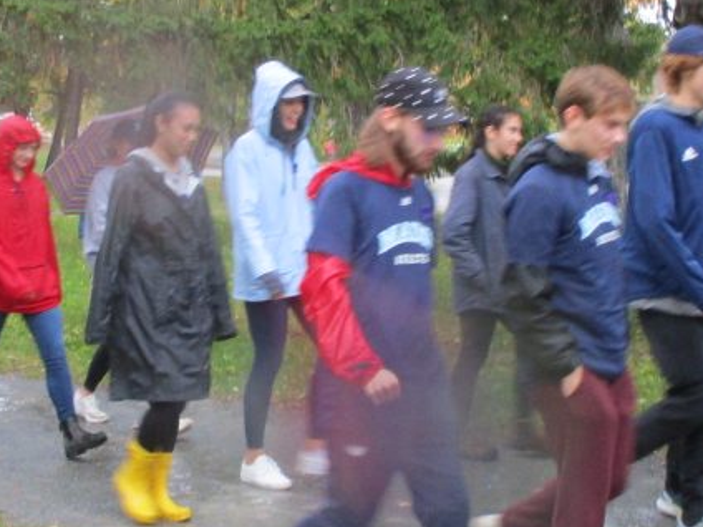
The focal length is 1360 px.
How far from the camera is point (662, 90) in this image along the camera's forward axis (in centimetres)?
532

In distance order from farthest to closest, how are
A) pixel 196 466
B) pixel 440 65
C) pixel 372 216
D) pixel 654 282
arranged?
pixel 440 65
pixel 196 466
pixel 654 282
pixel 372 216

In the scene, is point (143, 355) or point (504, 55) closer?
point (143, 355)

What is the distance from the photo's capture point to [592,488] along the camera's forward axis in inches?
182

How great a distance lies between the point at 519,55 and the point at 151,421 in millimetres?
4324

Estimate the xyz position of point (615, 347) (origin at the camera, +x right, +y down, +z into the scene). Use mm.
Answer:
(888, 280, 4621)

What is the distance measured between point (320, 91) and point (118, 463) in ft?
10.9

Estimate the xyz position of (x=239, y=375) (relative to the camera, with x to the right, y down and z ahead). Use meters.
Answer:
(-0.81, 0.81, 9.86)

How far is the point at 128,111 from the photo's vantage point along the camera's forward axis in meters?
8.42

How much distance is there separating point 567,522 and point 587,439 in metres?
0.29

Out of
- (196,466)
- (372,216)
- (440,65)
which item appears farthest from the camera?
(440,65)

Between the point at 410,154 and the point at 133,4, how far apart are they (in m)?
5.61

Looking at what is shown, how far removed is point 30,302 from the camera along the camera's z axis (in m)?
7.39

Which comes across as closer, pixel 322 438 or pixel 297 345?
pixel 322 438

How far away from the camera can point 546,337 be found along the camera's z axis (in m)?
4.50

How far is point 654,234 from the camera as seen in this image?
511cm

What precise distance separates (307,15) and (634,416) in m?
5.42

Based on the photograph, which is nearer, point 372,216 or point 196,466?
point 372,216

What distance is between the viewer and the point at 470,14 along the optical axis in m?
9.56

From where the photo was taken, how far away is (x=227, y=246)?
744 inches

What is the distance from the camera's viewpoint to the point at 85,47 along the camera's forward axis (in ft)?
31.6

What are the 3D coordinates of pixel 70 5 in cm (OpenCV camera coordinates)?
(-198, -182, 950)

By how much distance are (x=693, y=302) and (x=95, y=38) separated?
227 inches
